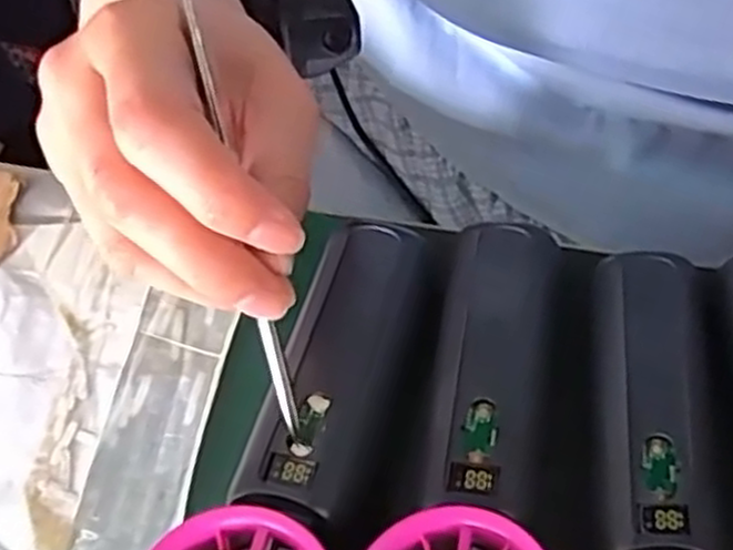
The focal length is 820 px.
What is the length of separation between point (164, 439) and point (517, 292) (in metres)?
0.132

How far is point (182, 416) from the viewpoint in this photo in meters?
0.296

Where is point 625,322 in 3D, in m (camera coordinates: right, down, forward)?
(0.082, 0.015, 0.247)

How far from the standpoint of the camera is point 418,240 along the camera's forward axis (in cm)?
27.8

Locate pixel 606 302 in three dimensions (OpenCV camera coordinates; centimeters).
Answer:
(7.8, 0.9, 25.7)

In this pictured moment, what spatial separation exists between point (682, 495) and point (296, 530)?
0.108m

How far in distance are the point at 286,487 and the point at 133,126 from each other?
10.7 centimetres

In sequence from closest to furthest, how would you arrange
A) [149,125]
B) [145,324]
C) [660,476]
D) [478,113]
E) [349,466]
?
[149,125], [660,476], [349,466], [145,324], [478,113]

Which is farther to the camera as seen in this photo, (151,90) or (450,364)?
(450,364)

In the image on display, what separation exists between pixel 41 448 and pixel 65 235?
8.1 cm

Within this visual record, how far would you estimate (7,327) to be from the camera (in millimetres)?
320

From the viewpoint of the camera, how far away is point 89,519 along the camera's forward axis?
11.27 inches

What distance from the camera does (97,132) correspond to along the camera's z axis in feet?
0.684

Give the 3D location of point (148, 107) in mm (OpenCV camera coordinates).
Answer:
(-46, -36, 193)

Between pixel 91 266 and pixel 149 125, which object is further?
pixel 91 266

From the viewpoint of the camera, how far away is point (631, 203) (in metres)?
0.327

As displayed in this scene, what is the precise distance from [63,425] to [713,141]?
0.264 m

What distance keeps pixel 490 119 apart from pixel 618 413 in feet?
0.529

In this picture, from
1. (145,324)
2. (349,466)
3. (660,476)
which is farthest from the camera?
(145,324)

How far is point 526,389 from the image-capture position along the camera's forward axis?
24.5 cm

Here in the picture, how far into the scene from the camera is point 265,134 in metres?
0.241

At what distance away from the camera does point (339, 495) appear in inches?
9.53

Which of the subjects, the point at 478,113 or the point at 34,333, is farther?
the point at 478,113
